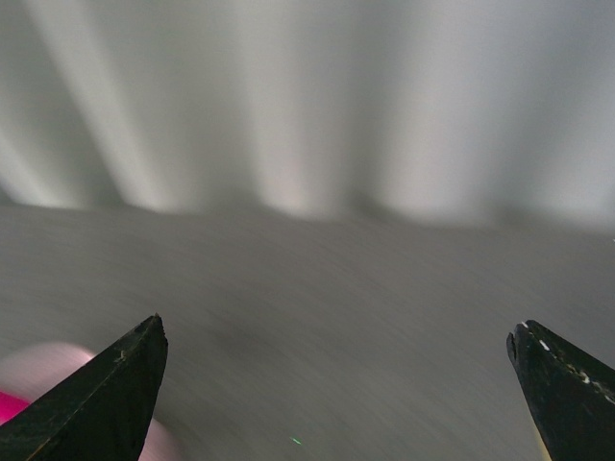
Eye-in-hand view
What's the camera's distance to the point at (146, 296)?
(1) 44 cm
(2) 27 cm
(1)
What is the range offset of the point at (405, 278) behind the point at (137, 371)?
(1) 18 cm
(2) 35 cm
(2)
From this vantage point, how far off is the point at (589, 445)?
(1) 8 cm
(2) 5 cm
(1)
So how far is the point at (137, 371) from the point at (146, 296)?
(1) 38 cm
(2) 83 cm
(1)
farther from camera: the point at (270, 348) or the point at (468, 439)?
(1) the point at (468, 439)
(2) the point at (270, 348)
(2)
Quick one: depth of the point at (184, 324)?
(1) 41 cm
(2) 248 cm
(3) 75 cm
(4) 136 cm
(1)
Estimate, in the real 3D scene, the distance from the point at (468, 439) to the point at (270, 348).
(1) 37 cm
(2) 17 cm
(3) 4 cm
(4) 8 cm
(2)
